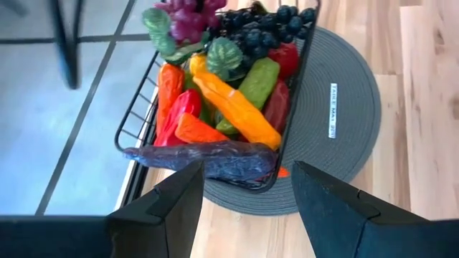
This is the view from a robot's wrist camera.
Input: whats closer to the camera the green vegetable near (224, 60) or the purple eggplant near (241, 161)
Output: The purple eggplant.
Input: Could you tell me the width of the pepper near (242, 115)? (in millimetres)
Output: 31mm.
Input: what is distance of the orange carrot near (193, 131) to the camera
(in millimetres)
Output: 265mm.
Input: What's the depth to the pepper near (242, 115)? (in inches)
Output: 10.3in.
